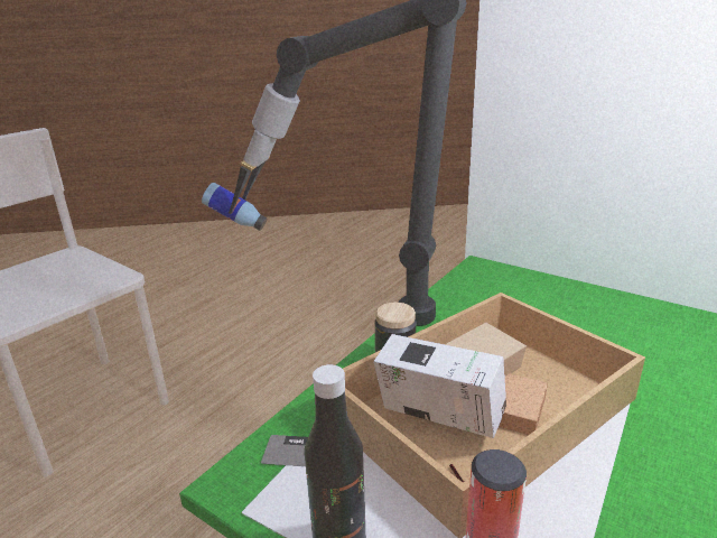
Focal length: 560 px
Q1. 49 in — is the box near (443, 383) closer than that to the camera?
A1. Yep

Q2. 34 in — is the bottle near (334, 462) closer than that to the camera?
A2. Yep

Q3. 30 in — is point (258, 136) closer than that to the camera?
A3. Nope

